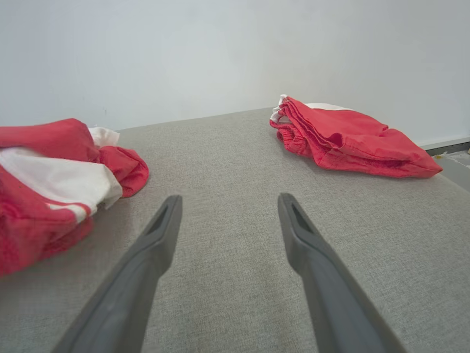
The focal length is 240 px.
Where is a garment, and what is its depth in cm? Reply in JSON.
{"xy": [58, 162], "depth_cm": 18.0}
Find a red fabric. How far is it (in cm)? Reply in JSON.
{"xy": [349, 142], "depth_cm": 25.0}
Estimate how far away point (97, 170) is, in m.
0.20
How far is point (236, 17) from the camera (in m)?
0.54
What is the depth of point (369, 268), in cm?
19.2
